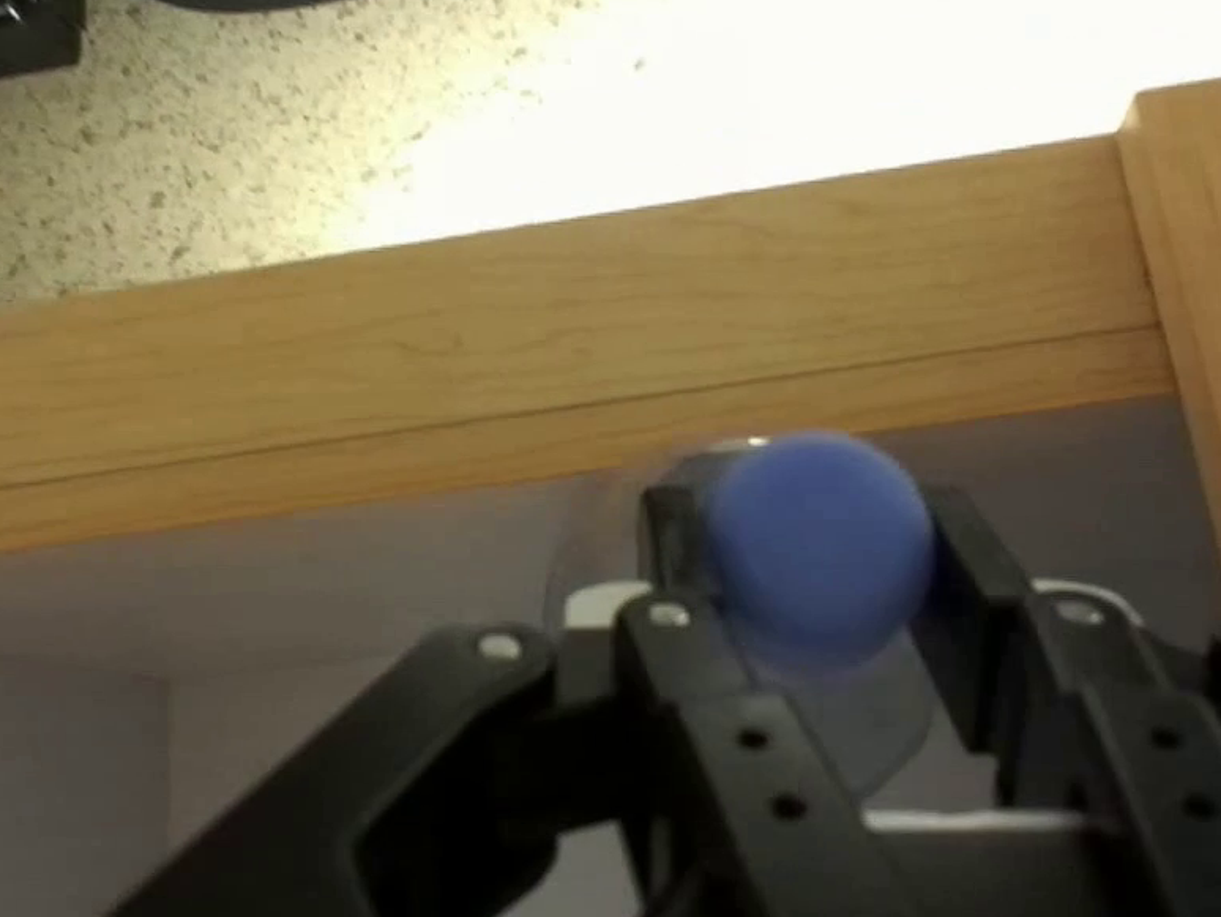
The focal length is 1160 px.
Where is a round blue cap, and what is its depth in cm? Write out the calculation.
Location: (817, 509)
Opposite edges: (791, 436), (859, 663)
Apparent size = √((859 - 791)² + (663 - 436)²) = 237 px
Physical size ≈ 3.2 cm
Depth = focal length × physical size / apparent size = 1160 × 3.2 / 237 = 15.7 cm
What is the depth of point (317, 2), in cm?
62.0
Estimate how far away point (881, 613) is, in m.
0.150
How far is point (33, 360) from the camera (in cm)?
30.5
